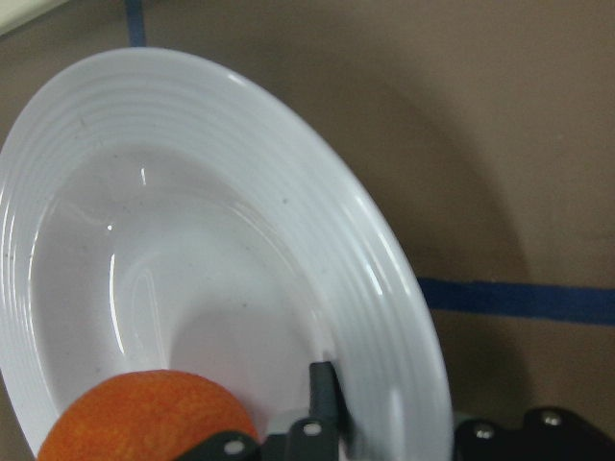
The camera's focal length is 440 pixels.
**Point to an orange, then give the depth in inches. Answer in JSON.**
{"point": [143, 417], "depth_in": 5.7}

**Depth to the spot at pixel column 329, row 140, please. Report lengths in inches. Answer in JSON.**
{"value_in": 5.7}

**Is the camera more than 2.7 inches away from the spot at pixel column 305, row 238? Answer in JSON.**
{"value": true}

